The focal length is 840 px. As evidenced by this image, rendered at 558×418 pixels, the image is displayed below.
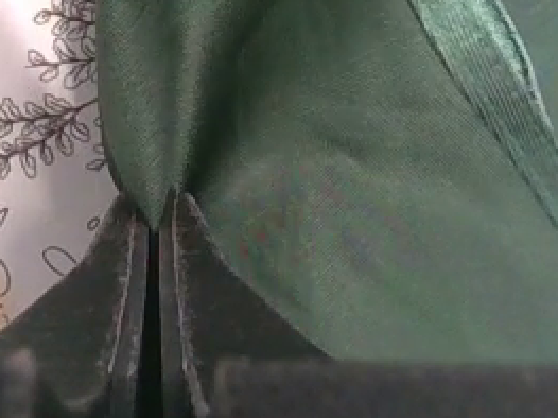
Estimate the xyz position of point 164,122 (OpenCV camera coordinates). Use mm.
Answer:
(-21, -16, 147)

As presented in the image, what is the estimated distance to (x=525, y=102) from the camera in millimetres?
157

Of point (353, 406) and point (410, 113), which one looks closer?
point (353, 406)

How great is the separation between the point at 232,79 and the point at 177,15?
0.016m

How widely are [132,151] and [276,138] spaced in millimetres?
27

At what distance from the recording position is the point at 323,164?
0.159 meters

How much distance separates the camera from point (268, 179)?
0.514 feet

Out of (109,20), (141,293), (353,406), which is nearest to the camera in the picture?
(353,406)

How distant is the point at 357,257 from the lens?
16.3 cm

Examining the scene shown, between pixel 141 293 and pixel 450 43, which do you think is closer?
pixel 141 293

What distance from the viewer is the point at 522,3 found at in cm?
16.8

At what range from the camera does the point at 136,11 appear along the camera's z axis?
0.478ft

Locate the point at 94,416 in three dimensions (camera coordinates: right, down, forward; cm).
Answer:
(-1.0, 1.1, 4.4)

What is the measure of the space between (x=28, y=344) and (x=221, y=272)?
0.101 ft

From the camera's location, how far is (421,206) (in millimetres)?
163

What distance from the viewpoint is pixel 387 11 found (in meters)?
0.152

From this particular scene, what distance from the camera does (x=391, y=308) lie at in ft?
0.545

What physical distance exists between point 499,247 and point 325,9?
0.186ft

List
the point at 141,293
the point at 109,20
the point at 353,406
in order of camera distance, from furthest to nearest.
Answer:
the point at 109,20 > the point at 141,293 > the point at 353,406

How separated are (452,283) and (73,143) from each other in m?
0.077

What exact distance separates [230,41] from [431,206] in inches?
1.95

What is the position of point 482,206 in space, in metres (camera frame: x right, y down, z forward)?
(0.038, -0.001, 0.165)

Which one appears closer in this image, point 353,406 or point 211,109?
point 353,406
